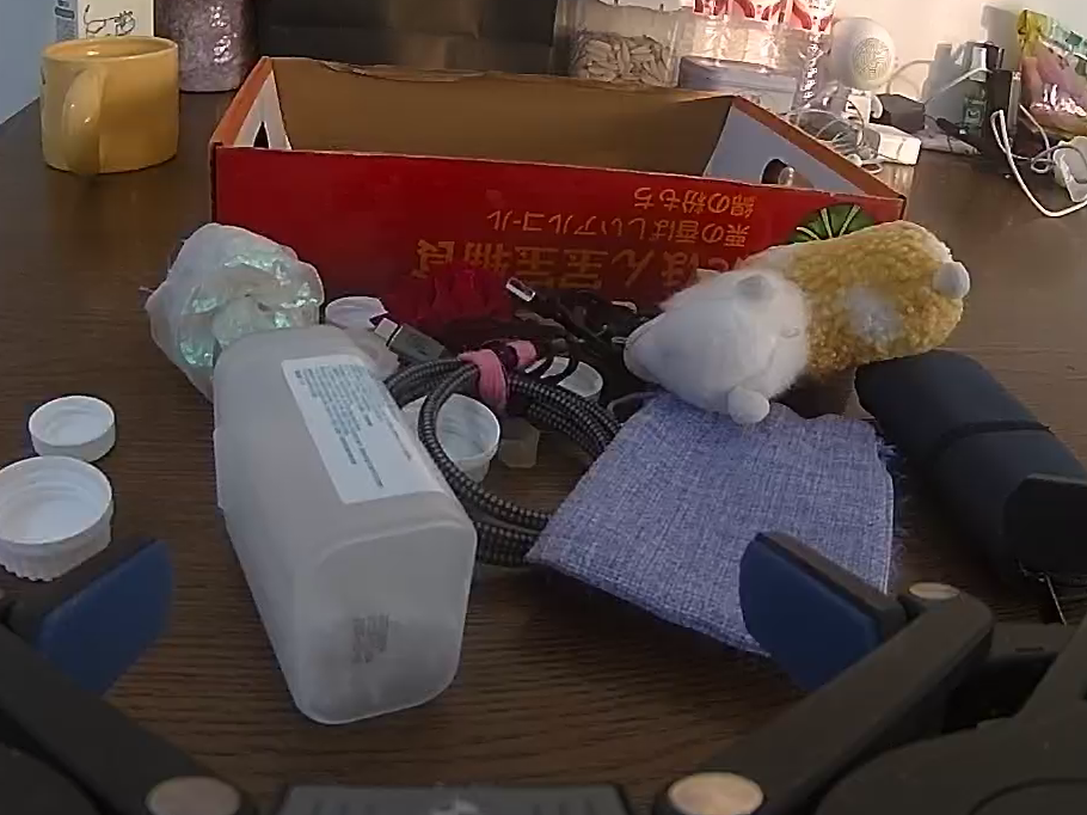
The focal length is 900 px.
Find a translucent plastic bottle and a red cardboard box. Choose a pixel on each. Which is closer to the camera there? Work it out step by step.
Translucent plastic bottle: pixel (354, 545), depth ≈ 17.1 cm
Red cardboard box: pixel (380, 172), depth ≈ 36.7 cm
Compare the depths: 17.1 < 36.7
Answer: translucent plastic bottle
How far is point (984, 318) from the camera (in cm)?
46.6
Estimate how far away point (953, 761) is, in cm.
5.8
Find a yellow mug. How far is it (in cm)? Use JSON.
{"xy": [108, 97], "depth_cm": 52.0}
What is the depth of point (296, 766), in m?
0.186
